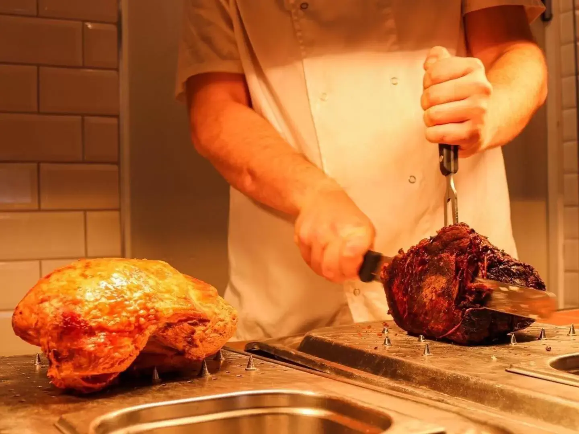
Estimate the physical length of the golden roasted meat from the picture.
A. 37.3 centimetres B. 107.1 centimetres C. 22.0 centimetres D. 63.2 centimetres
C
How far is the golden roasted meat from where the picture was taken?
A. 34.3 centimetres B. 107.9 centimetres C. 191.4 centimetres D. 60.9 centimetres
B
